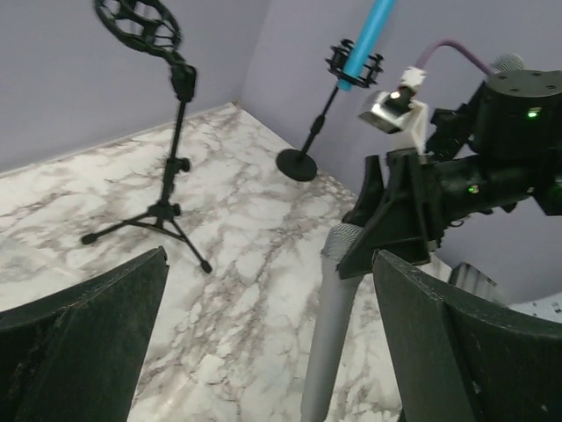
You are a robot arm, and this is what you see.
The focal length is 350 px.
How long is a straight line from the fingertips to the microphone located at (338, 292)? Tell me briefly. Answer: approx 187 millimetres
